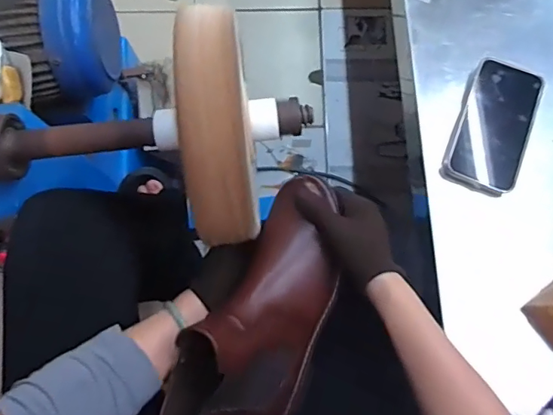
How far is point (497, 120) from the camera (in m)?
0.58
